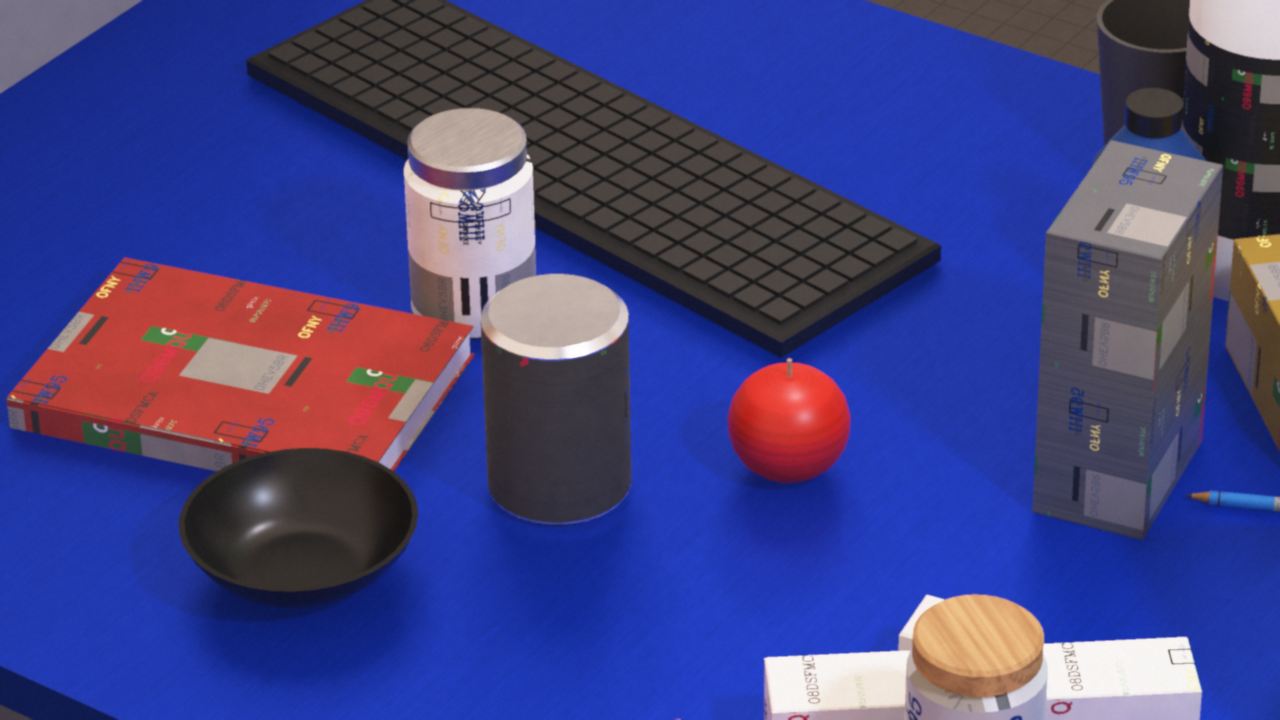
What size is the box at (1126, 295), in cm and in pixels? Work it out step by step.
Real span ≈ 19.5 cm
Opposite edges: (1109, 531), (1138, 146)
Apparent span = √((1138 - 1109)² + (531 - 146)²) = 386 px
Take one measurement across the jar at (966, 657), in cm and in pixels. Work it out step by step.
Real span ≈ 6.1 cm
Opposite edges: (907, 657), (1044, 657)
Apparent span = 1044 - 907 = 137 px
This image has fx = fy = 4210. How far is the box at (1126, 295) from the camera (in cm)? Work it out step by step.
Depth = focal length · real span / apparent span = 4210 · 19.5 / 386 = 212.7 cm
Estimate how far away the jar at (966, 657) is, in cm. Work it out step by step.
Depth = focal length · real span / apparent span = 4210 · 6.1 / 137 = 187.5 cm
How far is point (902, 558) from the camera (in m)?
2.116
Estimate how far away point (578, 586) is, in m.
2.101
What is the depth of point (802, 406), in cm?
213.5
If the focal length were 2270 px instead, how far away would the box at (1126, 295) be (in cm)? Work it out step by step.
Depth = focal length · real span / apparent span = 2270 · 19.5 / 386 = 114.7 cm
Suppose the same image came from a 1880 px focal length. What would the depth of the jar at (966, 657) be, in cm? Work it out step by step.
Depth = focal length · real span / apparent span = 1880 · 6.1 / 137 = 83.7 cm
